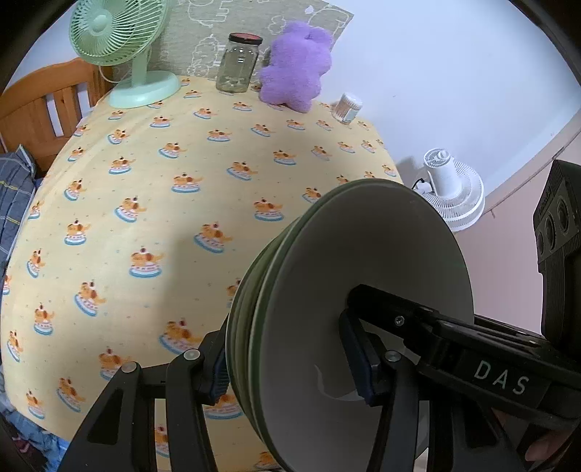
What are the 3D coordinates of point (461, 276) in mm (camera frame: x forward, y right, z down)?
(100, 96, 13)

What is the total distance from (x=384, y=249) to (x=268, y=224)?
18.4 centimetres

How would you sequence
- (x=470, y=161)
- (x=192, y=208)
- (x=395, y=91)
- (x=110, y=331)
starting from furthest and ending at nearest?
(x=470, y=161), (x=395, y=91), (x=192, y=208), (x=110, y=331)

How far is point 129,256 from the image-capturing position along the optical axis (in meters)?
0.198

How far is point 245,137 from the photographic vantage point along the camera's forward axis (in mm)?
337

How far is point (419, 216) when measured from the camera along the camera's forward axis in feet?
0.316

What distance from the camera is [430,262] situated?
0.358 feet

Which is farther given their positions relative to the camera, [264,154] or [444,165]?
[444,165]

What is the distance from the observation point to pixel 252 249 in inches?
10.11

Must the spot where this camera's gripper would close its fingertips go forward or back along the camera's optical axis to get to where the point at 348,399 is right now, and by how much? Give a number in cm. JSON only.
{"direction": "back", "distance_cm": 1.9}

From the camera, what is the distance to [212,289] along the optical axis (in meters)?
0.222

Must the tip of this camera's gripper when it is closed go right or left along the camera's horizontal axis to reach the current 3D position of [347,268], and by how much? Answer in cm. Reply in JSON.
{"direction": "right", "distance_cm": 3.0}

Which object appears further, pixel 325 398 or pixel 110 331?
pixel 110 331

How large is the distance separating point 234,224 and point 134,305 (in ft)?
0.490

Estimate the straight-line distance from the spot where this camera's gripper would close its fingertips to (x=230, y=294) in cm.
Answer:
11.7

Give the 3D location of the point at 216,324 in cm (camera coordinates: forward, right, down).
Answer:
(20.8, -7.7, 7.2)

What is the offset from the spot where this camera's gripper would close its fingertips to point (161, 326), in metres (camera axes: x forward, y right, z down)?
(0.056, -0.130, 0.038)

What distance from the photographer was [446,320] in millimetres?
68

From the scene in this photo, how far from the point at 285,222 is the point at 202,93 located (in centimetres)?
35.8

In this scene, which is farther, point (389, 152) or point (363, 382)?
point (389, 152)

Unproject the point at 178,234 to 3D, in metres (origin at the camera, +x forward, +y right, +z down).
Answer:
(0.231, -0.132, -0.022)

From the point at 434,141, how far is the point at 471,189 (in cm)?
22.7

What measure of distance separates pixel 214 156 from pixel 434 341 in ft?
1.105

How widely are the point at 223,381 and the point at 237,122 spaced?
40.6cm

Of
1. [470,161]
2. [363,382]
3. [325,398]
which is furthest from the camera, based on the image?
[470,161]

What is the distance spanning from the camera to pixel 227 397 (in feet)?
0.584

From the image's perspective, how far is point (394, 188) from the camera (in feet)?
0.284
